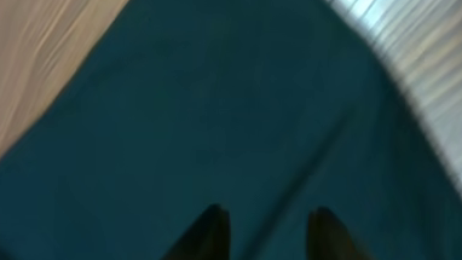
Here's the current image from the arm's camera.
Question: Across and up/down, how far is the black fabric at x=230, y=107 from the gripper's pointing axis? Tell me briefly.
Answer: It's 2.7cm left and 6.5cm down.

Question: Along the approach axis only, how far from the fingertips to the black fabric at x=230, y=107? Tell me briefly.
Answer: Roughly 18.2cm ahead of the tips.

